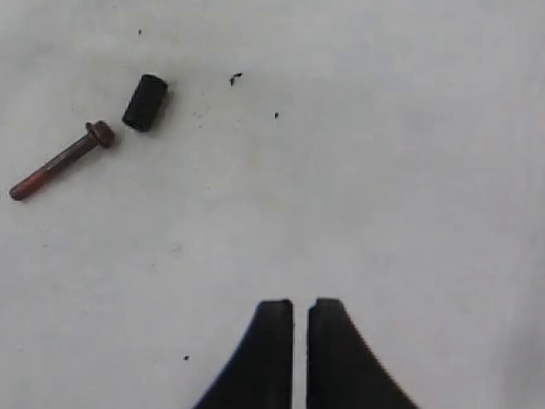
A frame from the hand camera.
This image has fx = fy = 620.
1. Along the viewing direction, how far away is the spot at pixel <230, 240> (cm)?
Around 34.8 centimeters.
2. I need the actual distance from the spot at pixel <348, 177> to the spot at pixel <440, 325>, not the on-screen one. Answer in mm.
I'd say 93 millimeters.
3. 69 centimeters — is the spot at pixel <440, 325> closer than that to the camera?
Yep.
